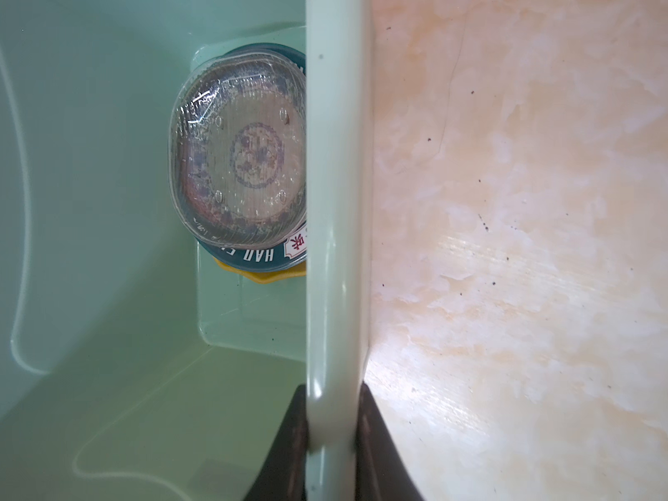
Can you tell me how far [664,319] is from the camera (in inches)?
8.01

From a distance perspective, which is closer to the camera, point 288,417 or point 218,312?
point 288,417

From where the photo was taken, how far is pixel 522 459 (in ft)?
0.792

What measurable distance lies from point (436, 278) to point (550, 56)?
179 mm

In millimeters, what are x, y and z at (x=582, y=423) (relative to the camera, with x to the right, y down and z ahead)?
(194, 126, 226)

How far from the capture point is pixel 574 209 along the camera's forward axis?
212 mm

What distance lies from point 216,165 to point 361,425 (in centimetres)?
23.8

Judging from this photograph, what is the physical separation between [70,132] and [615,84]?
1.298ft

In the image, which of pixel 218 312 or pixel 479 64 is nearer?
pixel 479 64

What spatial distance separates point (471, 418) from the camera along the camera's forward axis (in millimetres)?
250

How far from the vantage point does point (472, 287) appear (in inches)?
9.40

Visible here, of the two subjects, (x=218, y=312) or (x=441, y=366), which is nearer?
(x=441, y=366)

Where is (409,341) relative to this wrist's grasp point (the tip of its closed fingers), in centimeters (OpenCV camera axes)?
(7.1, 3.0, 16.3)

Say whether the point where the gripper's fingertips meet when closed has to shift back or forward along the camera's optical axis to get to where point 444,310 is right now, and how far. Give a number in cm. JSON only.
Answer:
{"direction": "forward", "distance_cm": 15.1}

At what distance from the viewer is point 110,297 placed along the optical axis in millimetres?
229

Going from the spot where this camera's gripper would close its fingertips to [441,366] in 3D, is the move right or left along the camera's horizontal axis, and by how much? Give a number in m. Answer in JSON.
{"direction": "right", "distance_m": 0.097}

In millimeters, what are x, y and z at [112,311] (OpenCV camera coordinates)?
(-180, 46, 227)

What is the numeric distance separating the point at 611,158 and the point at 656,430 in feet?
0.620

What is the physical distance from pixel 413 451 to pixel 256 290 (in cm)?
20.8

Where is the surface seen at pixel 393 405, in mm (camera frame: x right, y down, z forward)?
(56, 136, 270)

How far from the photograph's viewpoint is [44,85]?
0.182m

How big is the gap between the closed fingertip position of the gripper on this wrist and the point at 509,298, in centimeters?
19.8

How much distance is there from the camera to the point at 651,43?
0.618ft

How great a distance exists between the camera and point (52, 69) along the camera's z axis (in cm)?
18.4

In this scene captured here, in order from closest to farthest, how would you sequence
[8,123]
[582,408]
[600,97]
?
[8,123]
[600,97]
[582,408]

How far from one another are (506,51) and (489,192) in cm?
10.2

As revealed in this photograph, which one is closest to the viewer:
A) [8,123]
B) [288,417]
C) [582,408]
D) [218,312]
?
[288,417]
